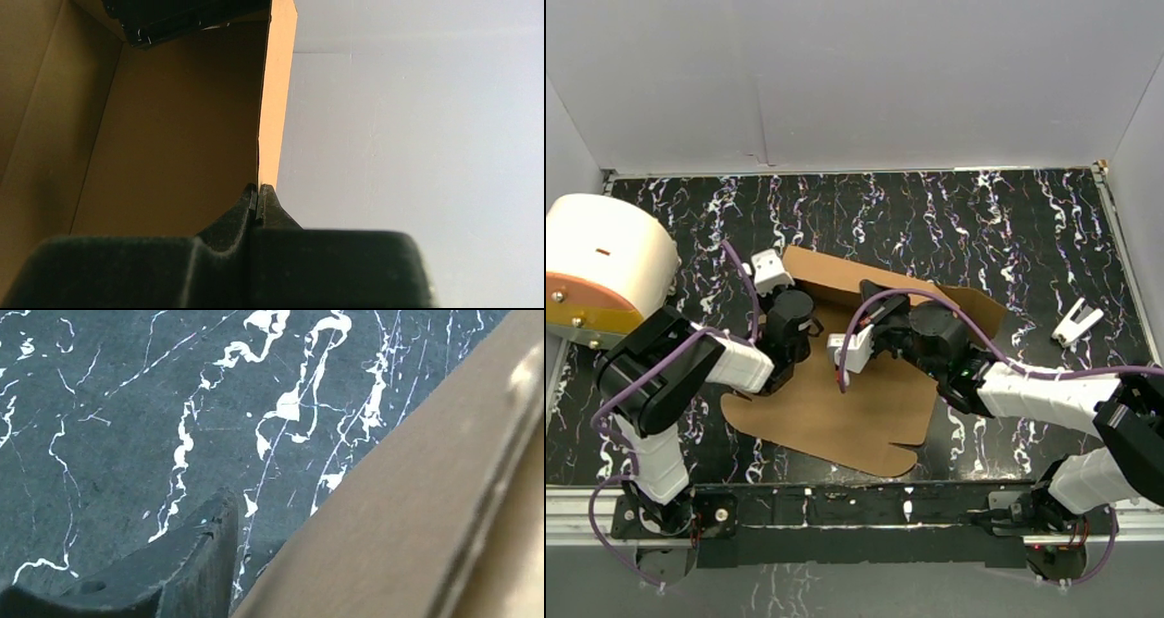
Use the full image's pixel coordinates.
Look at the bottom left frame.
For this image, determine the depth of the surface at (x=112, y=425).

The depth is 8.8 in.

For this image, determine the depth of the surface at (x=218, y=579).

The depth is 4.4 in.

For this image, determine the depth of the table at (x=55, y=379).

The depth is 9.0 in.

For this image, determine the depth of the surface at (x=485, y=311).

The depth is 13.0 in.

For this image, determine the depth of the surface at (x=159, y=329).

The depth is 10.1 in.

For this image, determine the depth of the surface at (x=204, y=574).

The depth is 3.8 in.

